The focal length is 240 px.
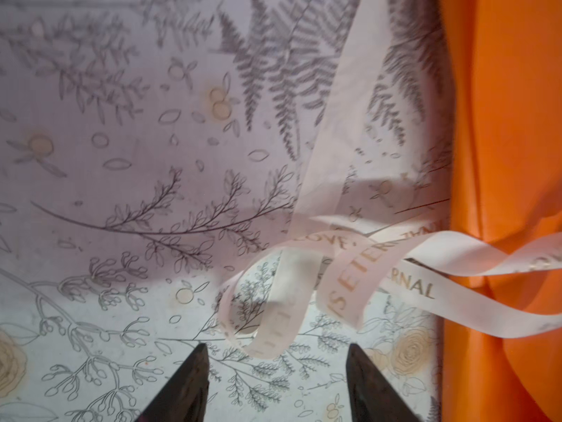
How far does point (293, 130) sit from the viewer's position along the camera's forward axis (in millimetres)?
130

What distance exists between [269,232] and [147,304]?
0.074 m

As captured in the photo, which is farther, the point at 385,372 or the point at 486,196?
the point at 385,372

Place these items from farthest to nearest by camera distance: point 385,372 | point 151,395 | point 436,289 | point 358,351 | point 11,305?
point 385,372 → point 436,289 → point 151,395 → point 11,305 → point 358,351

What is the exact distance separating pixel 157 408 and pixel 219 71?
125mm

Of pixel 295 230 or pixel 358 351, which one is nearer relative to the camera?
pixel 358 351

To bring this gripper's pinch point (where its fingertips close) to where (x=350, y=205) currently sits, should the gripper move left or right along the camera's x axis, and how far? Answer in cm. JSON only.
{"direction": "right", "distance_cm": 4.5}

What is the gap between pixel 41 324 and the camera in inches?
4.36

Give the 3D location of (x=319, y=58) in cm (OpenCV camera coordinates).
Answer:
(2.0, -7.5, 12.8)

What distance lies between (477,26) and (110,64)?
0.515 ft

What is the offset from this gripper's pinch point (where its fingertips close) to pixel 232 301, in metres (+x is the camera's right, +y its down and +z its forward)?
(-0.027, -0.005, 0.043)

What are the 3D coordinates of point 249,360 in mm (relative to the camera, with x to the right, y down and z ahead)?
(-20, 88, 145)

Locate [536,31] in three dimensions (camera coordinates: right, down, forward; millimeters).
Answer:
(115, -75, 111)

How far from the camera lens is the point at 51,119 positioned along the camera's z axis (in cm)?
10.1

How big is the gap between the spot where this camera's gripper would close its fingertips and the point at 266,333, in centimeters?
5.5

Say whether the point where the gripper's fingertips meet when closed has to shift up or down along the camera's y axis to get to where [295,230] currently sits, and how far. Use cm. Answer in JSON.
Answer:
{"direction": "up", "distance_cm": 4.3}

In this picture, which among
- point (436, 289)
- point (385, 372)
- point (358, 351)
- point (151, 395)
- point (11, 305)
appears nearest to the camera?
point (358, 351)

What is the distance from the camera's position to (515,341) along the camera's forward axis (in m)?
0.147

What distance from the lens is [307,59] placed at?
0.413 ft

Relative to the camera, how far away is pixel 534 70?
11.7 centimetres

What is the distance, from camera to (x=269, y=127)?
0.126 meters

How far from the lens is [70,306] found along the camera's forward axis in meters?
0.113

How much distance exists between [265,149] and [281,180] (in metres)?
0.018

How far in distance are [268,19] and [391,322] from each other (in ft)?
0.637

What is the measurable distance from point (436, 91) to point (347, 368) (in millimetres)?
157

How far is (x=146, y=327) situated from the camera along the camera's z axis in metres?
0.124

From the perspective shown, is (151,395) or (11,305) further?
(151,395)
